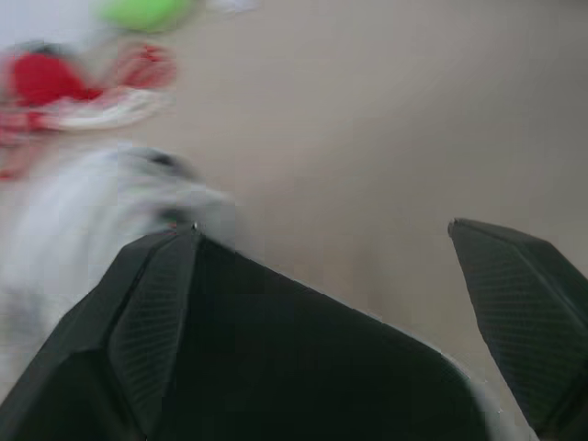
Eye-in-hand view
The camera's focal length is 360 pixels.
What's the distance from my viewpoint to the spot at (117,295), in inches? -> 2.5 inches
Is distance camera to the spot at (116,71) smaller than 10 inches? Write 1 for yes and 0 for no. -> 0
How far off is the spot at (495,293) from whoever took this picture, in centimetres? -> 8.0 centimetres
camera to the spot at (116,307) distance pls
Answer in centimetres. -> 6.0 centimetres
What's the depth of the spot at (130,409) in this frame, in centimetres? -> 6.1 centimetres
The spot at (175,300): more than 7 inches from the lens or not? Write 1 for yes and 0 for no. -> 0
